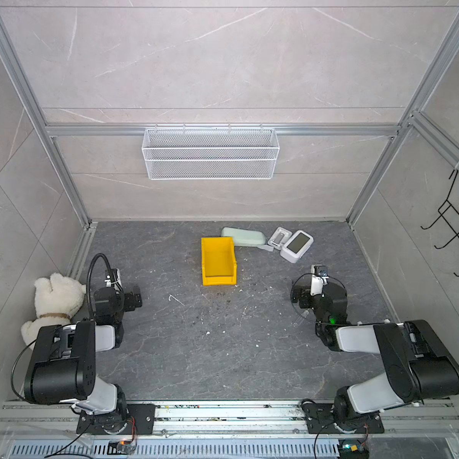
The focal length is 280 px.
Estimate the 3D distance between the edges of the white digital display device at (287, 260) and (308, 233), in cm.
15.6
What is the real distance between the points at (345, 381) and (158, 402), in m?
0.548
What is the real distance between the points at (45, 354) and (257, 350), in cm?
60.8
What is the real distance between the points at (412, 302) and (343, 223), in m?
0.441
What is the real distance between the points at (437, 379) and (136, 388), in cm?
70.5
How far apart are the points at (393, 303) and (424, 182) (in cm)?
44.4
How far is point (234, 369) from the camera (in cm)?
83.7
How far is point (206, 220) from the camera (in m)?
1.245
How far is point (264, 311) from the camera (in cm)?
95.9
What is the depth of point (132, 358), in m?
0.859
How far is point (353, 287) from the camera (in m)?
1.025
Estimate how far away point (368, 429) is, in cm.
73.3
